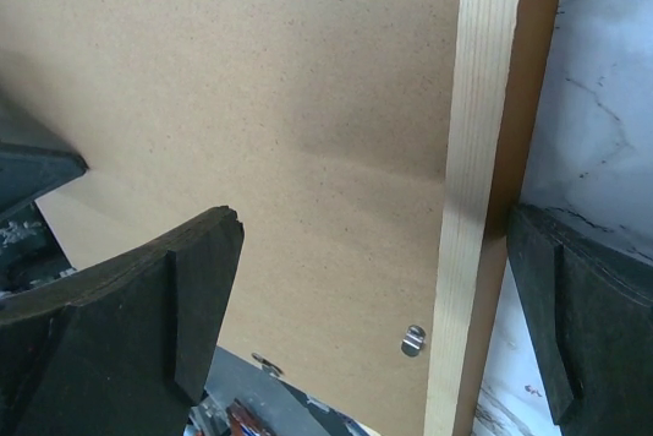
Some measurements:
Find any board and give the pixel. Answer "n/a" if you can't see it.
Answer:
(242, 41)
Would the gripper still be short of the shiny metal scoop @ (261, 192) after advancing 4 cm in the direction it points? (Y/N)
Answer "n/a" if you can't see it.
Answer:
n/a
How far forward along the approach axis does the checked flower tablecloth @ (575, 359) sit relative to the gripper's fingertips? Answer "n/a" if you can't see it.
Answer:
n/a
